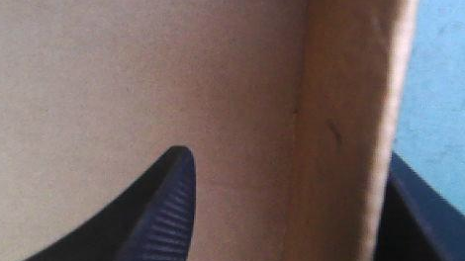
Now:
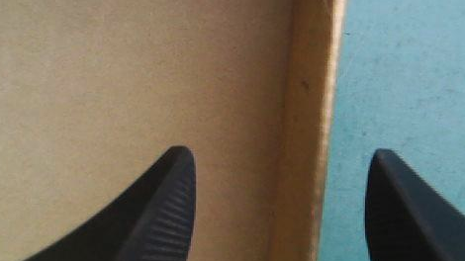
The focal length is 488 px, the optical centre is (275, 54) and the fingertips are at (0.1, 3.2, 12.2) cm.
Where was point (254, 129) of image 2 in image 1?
[260, 139]
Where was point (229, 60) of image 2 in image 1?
[226, 55]
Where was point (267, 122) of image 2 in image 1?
[276, 130]
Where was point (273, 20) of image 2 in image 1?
[284, 3]
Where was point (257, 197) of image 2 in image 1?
[263, 208]
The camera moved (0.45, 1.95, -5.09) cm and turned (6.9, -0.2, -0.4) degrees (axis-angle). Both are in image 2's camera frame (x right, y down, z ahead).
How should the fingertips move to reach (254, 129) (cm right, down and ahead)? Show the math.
Match in image 1: (260, 139)
Lens distortion: small
Corrected for the turn = (260, 139) rotated by (-6.9, 0.2, 0.4) degrees = (260, 201)
Parallax in y = 201 - 129 = 72 px
Pixels from centre = 201 - 54 = 147 px
Depth = (focal length * move down - pixels from centre * move ahead) / parallax = (488 * 1.95 - 147 * (-5.09)) / 72 = (951.6 - (-748.23)) / 72 = 1699.83 / 72 = 23.6 cm
Right of the camera = (x - centre x) * depth / focal length = (254 - 275) * 23.6 / 488 = -1.0 cm
Down from the camera = (y - centre y) * depth / focal length = (129 - 54) * 23.6 / 488 = 3.6 cm
Offset = (right, down, depth) - fingertips = (-1.0, 3.6, 23.6) - (0.1, 3.2, 12.2) = (-1.1, 0.4, 11.4) cm
Between the fingers? no
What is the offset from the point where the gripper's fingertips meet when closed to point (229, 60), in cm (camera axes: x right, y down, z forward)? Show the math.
Match in image 1: (226, 55)
Lens distortion: small
Corrected for the turn = (226, 55) rotated by (-6.9, 0.2, 0.4) degrees = (227, 114)
Parallax in y = 114 - 60 = 54 px
Pixels from centre = 114 - 54 = 60 px
Depth = (focal length * move down - pixels from centre * move ahead) / parallax = (488 * 1.95 - 60 * (-5.09)) / 54 = (951.6 - (-305.4)) / 54 = 1257 / 54 = 23.3 cm
Right of the camera = (x - centre x) * depth / focal length = (229 - 275) * 23.3 / 488 = -2.2 cm
Down from the camera = (y - centre y) * depth / focal length = (60 - 54) * 23.3 / 488 = 0.3 cm
Offset = (right, down, depth) - fingertips = (-2.2, 0.3, 23.3) - (0.1, 3.2, 12.2) = (-2.3, -2.9, 11.1) cm
Between the fingers? no
